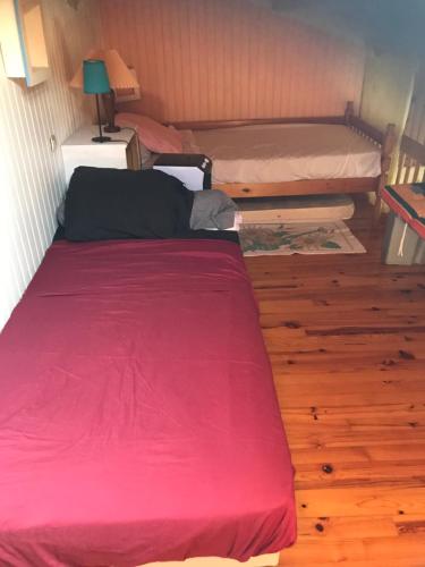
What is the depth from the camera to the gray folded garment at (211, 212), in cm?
244.5
